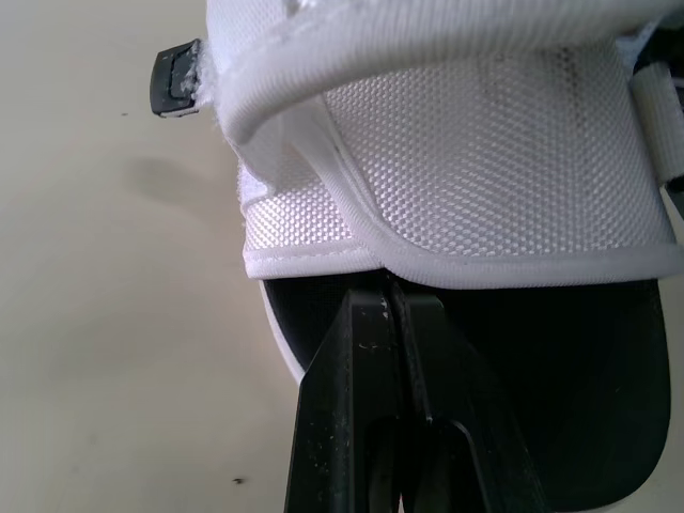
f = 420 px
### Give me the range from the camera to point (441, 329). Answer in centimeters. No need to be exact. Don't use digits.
seven centimetres

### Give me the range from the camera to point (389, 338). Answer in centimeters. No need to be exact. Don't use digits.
seven centimetres

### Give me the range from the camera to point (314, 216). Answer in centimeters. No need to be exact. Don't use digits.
nine centimetres

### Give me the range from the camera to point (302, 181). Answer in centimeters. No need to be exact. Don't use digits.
nine centimetres

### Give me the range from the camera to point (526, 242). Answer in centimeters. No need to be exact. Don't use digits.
eight centimetres

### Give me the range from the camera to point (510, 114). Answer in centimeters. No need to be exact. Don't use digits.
eight centimetres

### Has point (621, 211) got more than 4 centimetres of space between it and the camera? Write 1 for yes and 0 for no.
1

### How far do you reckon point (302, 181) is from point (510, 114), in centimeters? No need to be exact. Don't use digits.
four centimetres

